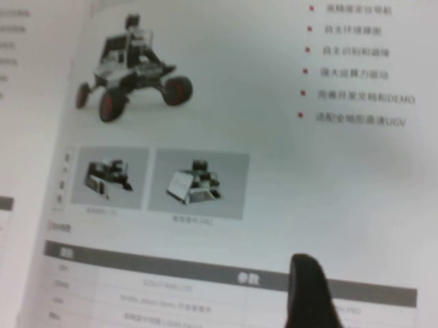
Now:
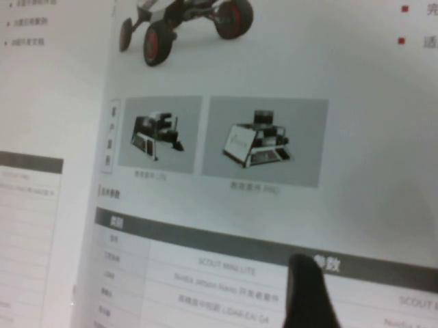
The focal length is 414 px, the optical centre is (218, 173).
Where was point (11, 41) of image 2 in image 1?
out of view
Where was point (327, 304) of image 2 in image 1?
on the gripper
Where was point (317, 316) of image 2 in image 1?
on the gripper
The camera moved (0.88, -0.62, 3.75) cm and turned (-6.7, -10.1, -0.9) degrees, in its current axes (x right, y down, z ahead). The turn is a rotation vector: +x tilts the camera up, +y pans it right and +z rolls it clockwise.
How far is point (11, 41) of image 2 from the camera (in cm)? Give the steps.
Same point in image 1: out of view, so can't triangulate
Estimated depth ≈ 21.2 cm
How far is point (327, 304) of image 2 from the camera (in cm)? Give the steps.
Same point in image 1: it moves with the camera, so can't triangulate
Estimated depth ≈ 8.8 cm
